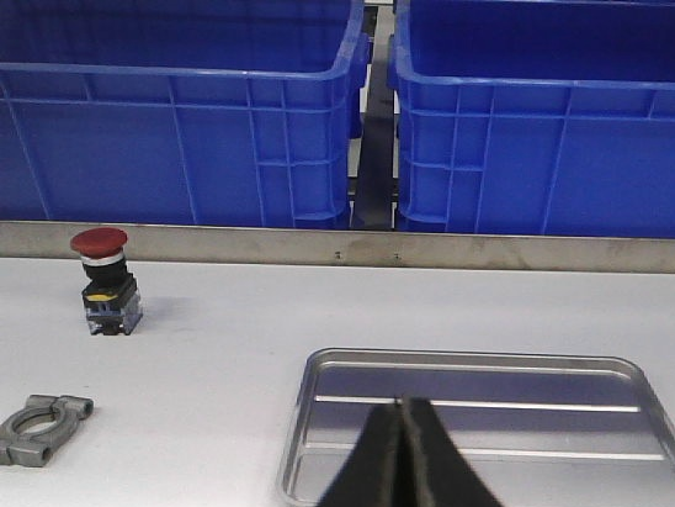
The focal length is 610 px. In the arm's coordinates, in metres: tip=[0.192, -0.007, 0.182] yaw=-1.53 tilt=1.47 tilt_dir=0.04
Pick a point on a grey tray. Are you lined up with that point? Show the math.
Grey tray: pixel (570, 438)
Spot straight below the gripper: below the picture
Offset right in the picture ≈ 0.107 m
Offset up in the picture ≈ 0.208 m
Picture right, in the arm's axes = (cos(yaw), sin(yaw)) = (cos(-1.53), sin(-1.53)) = (0.041, -0.999)
Picture up, in the arm's axes = (-sin(yaw), cos(yaw)) = (0.999, 0.041)
Move = offset right × picture right + offset up × picture up = 0.107 × (0.041, -0.999) + 0.208 × (0.999, 0.041) = (0.212, -0.098) m
Goal = tip + move = (0.192, -0.007) + (0.212, -0.098) = (0.404, -0.105) m
Distance to move = √(0.212² + (-0.098)²) = 0.234 m
Lined up (within 0.02 m)? 0.234 ≥ 0.02, so no
